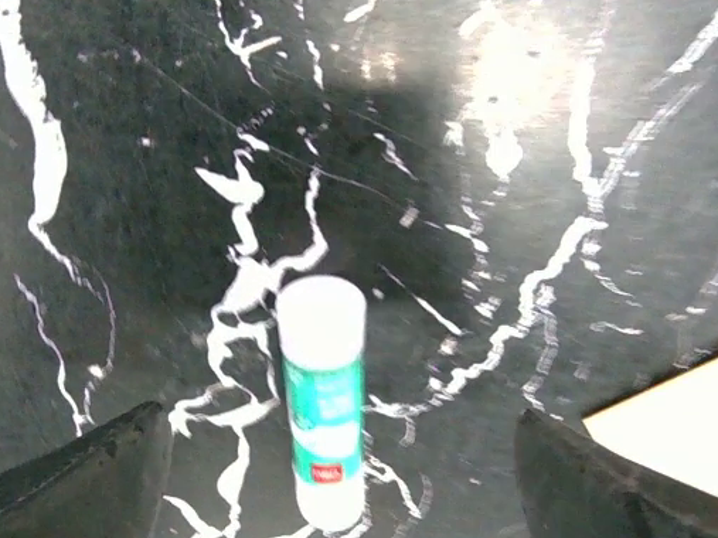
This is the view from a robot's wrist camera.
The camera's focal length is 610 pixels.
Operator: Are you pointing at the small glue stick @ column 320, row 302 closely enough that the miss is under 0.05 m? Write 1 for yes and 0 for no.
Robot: 1
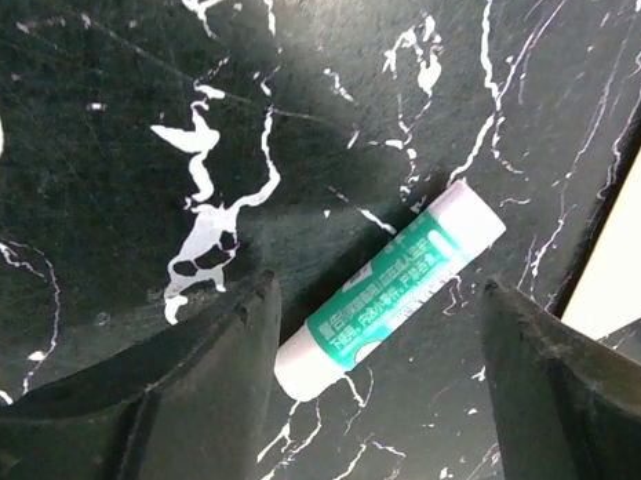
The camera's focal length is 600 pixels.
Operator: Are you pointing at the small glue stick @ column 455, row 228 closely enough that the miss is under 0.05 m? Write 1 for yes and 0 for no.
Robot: 1
